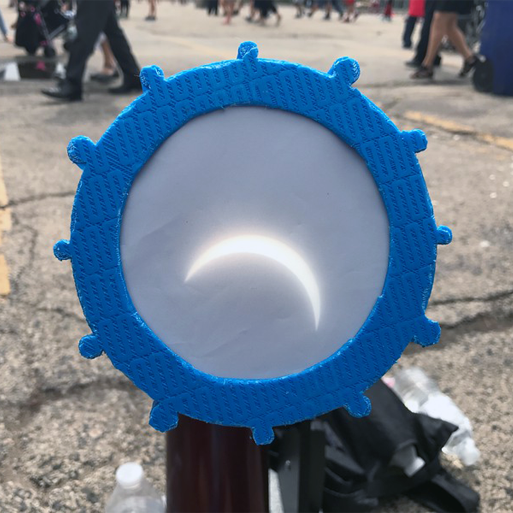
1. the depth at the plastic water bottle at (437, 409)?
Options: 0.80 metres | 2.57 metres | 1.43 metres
1.43 metres
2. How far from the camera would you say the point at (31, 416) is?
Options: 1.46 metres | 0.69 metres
1.46 metres
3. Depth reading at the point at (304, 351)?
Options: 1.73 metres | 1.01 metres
1.01 metres
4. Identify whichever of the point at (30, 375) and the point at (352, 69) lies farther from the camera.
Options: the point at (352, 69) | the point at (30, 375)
the point at (30, 375)
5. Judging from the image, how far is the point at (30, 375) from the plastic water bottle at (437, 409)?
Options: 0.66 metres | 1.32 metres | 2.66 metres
0.66 metres
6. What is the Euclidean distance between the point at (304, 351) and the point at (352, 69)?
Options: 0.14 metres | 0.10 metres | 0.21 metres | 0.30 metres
0.30 metres
